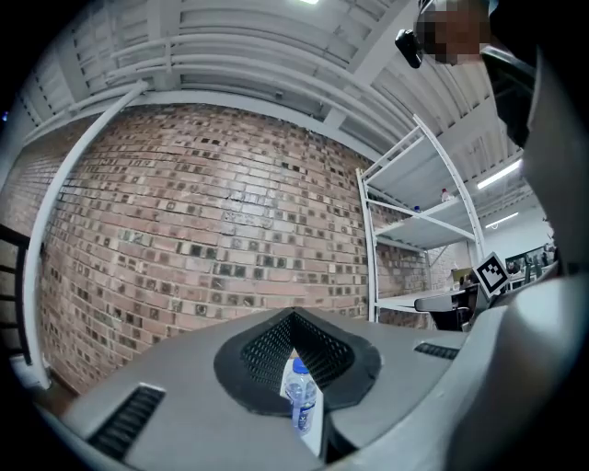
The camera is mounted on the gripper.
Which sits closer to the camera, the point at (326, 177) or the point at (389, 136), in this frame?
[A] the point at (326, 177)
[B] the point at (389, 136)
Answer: A
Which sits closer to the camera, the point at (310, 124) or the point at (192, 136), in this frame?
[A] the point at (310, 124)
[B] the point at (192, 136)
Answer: B
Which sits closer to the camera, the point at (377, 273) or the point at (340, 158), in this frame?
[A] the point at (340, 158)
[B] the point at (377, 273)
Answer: B
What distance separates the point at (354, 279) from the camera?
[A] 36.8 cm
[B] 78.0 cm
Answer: B
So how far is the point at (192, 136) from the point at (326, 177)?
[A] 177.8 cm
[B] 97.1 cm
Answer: B
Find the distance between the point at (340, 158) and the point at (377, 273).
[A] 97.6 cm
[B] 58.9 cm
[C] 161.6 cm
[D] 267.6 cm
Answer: A
